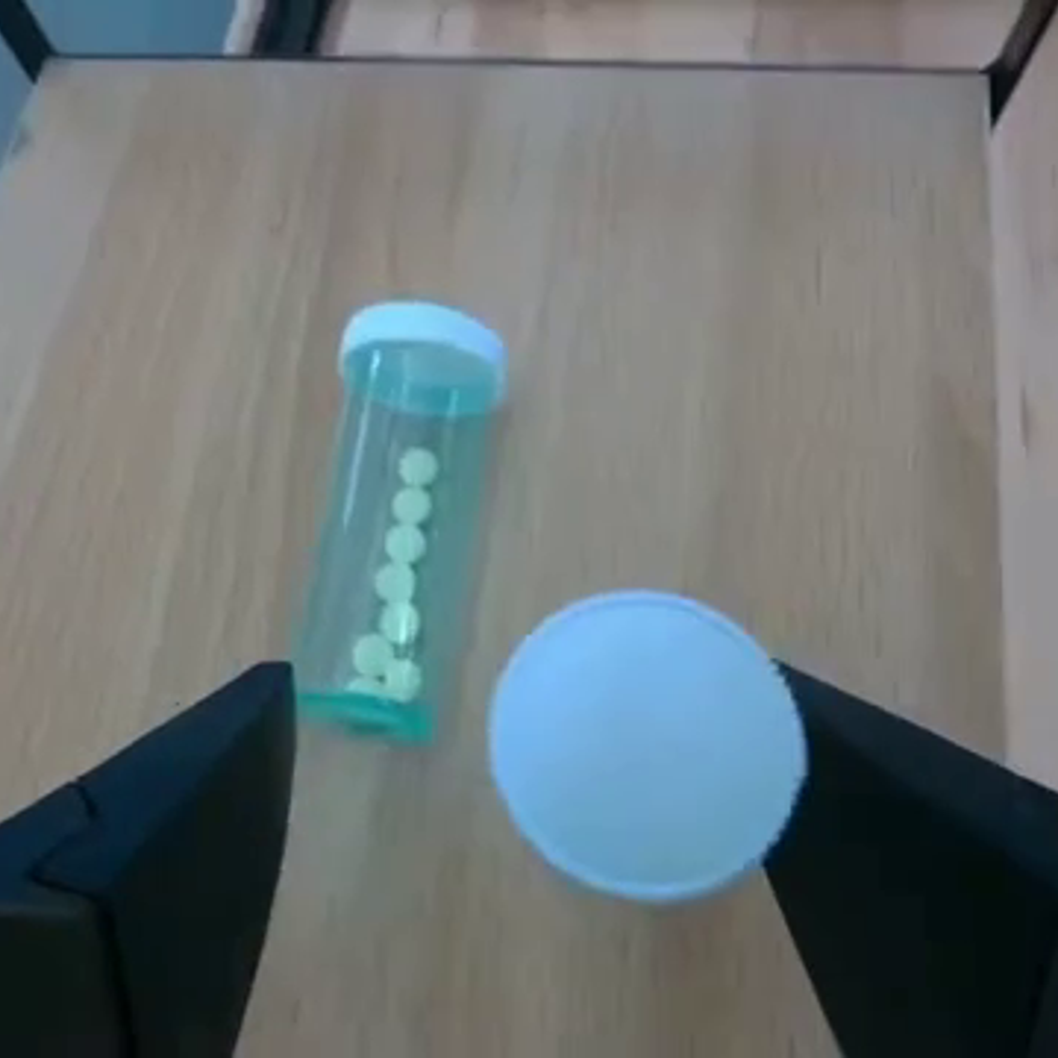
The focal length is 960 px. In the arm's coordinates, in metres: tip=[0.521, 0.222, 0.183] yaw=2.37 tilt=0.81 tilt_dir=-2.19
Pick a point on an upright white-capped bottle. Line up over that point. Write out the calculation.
Upright white-capped bottle: pixel (648, 745)
Spot straight below the gripper: (512, 704)
Gap right in the image ≈ 0.013 m
Gap up in the image ≈ -0.011 m
Image right, in the arm's axes = (cos(yaw), sin(yaw)) = (cos(2.37), sin(2.37)) = (-0.717, 0.697)
Image up, in the arm's axes = (-sin(yaw), cos(yaw)) = (-0.697, -0.717)
Move = gap right × image right + gap up × image up = 0.013 × (-0.717, 0.697) + (-0.011) × (-0.697, -0.717) = (-0.002, 0.017) m
New position = tip + move = (0.521, 0.222) + (-0.002, 0.017) = (0.519, 0.239) m
Length of the move = √((-0.002)² + 0.017²) = 0.017 m
Lined up before moving (within 0.02 m)? 0.017 < 0.02, so yes
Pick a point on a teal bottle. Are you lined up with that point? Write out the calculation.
Teal bottle: pixel (401, 530)
Spot straight below the gripper: (512, 704)
Gap right in the image ≈ -0.018 m
Gap up in the image ≈ 0.036 m
Image right, in the arm's axes = (cos(yaw), sin(yaw)) = (cos(2.37), sin(2.37)) = (-0.717, 0.697)
Image up, in the arm's axes = (-sin(yaw), cos(yaw)) = (-0.697, -0.717)
Move = gap right × image right + gap up × image up = -0.018 × (-0.717, 0.697) + 0.036 × (-0.697, -0.717) = (-0.012, -0.038) m
New position = tip + move = (0.521, 0.222) + (-0.012, -0.038) = (0.509, 0.184) m
Length of the move = √((-0.012)² + (-0.038)²) = 0.040 m
Lined up (within 0.02 m)? 0.040 ≥ 0.02, so no
